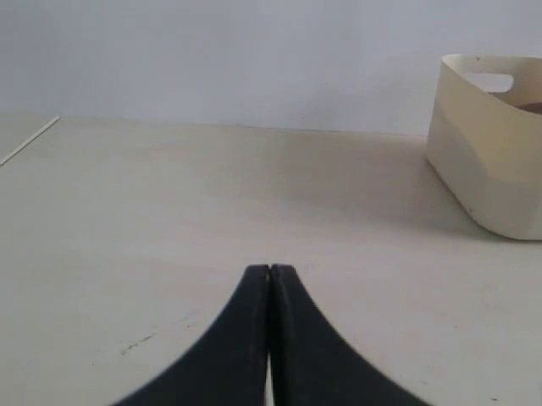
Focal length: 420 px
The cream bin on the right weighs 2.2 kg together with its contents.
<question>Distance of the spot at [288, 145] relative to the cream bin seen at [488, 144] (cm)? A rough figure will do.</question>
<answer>28cm.</answer>
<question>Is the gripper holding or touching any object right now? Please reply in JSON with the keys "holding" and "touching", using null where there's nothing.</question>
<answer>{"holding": null, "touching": null}</answer>
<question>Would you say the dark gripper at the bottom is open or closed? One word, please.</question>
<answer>Closed</answer>
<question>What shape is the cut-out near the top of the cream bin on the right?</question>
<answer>It is a long opening with rounded ends.</answer>
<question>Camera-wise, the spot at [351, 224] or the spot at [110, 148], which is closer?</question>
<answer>The spot at [351, 224].</answer>
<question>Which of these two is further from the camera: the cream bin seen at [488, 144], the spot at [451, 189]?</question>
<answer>The spot at [451, 189].</answer>
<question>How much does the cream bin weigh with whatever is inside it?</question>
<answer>The cream bin and its contents weigh 2.2 kg.</answer>
